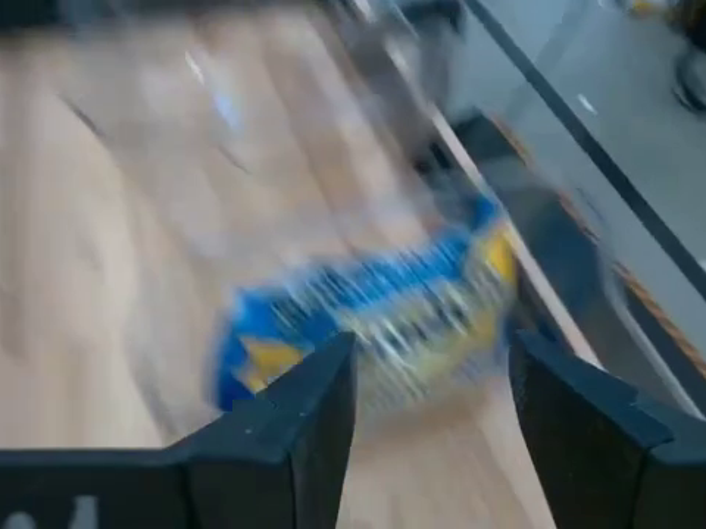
[request] From this vantage point, how far off is the spot at pixel column 183, row 124?
[reply] around 34.1 cm
[request] What's the distance from my viewpoint to the spot at pixel column 81, row 200?
[reply] around 30.5 cm
[request] Find the distance between the spot at pixel column 658, row 103 and the camera.
[reply] around 156.4 cm
[request] Identify whichever of the spot at pixel column 366, row 28 and the spot at pixel column 640, row 106 lies farther from the camera.
[reply] the spot at pixel column 640, row 106
[request] Work out how far the spot at pixel column 640, row 106 is from the spot at pixel column 622, row 58.
[reply] around 27.1 cm
[request] I want to know how far the spot at pixel column 622, row 58 is from the camera.
[reply] around 169.3 cm
[request] Give me the depth of the spot at pixel column 441, row 356.
[reply] around 15.7 cm
[request] How far is the spot at pixel column 658, row 103 located from the spot at pixel column 183, row 124?
[reply] around 176.4 cm
